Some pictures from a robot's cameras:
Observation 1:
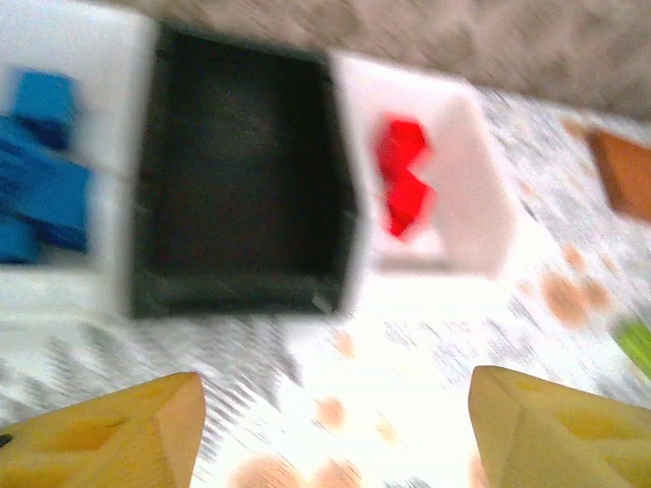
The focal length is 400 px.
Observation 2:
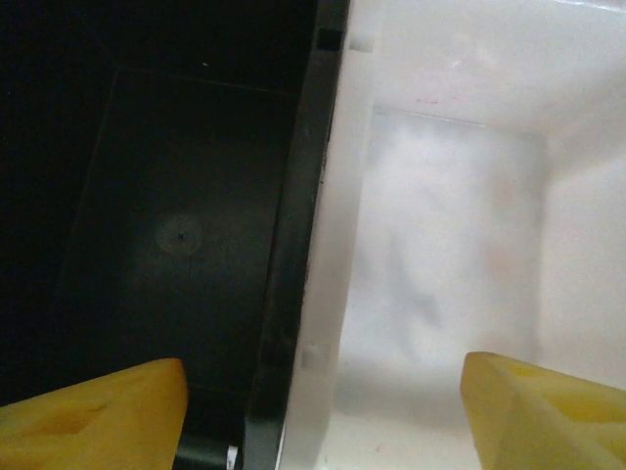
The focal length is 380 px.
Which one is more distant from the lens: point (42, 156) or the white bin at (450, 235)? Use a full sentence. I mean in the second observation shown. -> Comparing how far point (42, 156) and the white bin at (450, 235) are from the camera, the farther is the white bin at (450, 235).
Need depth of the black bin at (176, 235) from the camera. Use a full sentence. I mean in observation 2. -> In camera coordinates, the black bin at (176, 235) has a depth of 17.7 cm.
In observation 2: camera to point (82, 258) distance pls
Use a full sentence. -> In camera coordinates, point (82, 258) has a depth of 17.3 cm.
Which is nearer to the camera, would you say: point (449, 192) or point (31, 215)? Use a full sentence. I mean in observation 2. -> Out of point (449, 192) and point (31, 215), closest to the camera is point (31, 215).
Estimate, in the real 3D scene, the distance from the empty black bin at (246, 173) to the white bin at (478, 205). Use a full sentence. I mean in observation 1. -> The real-world distance between the empty black bin at (246, 173) and the white bin at (478, 205) is approximately 17.6 cm.
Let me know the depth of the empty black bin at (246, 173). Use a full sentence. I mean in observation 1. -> Seen from the camera, the empty black bin at (246, 173) lies at a depth of 30.0 cm.
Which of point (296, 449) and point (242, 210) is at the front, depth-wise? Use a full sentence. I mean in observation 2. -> Between point (296, 449) and point (242, 210), the lens is nearest to point (296, 449).
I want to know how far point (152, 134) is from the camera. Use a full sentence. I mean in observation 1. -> Point (152, 134) appears at a camera distance of 20.0 cm.
